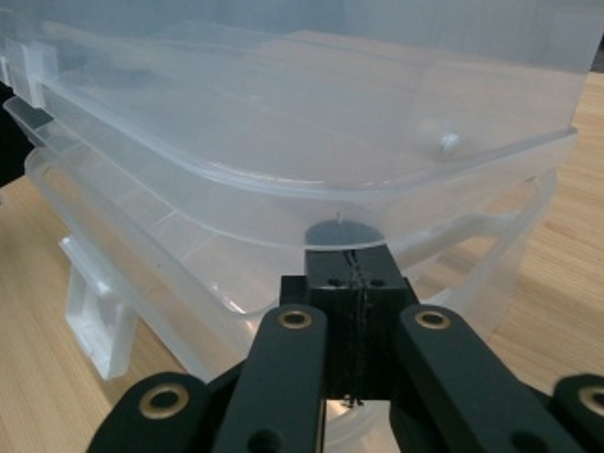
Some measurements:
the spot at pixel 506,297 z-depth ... 0.24 m
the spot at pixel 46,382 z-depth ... 0.28 m
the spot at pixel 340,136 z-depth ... 0.11 m
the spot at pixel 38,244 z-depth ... 0.40 m
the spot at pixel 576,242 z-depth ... 0.28 m
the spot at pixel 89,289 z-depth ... 0.23 m
